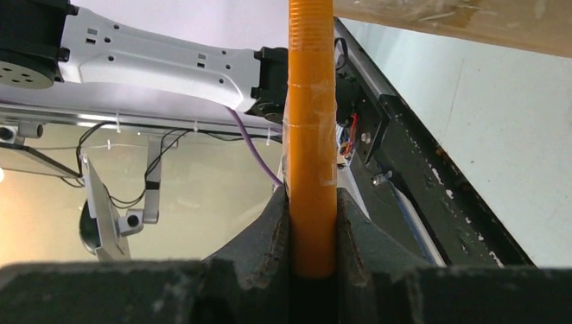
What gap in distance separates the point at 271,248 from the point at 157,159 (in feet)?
2.636

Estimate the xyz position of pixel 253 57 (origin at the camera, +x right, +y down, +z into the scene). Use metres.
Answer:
(-0.037, -0.122, 0.433)

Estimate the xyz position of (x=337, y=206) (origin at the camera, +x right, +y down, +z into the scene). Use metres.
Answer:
(0.017, 0.014, 0.118)

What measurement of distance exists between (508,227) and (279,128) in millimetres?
660

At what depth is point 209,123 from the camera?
0.834 metres

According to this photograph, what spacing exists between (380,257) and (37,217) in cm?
147.0

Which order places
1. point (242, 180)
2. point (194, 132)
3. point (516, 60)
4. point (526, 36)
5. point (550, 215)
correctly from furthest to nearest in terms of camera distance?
1. point (242, 180)
2. point (194, 132)
3. point (516, 60)
4. point (550, 215)
5. point (526, 36)

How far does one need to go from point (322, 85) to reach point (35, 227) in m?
1.482

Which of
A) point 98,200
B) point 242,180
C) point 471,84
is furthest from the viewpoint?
point 242,180

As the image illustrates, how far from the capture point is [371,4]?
15.8cm

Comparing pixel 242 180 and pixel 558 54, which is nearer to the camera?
pixel 558 54

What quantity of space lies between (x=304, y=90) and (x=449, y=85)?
0.255 metres

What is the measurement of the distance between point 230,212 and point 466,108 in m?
1.075

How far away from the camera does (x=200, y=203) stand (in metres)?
1.250

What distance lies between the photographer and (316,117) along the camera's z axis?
0.339ft

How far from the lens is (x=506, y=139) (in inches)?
9.66

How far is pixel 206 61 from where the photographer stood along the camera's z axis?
41.1cm

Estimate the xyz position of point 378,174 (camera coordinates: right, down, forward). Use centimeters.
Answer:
(10.6, 1.4, 42.0)

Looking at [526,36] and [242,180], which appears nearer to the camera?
[526,36]

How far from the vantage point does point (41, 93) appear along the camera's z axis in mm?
759

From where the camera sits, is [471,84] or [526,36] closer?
[526,36]

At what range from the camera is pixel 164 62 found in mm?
394

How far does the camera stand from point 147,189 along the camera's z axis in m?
0.861
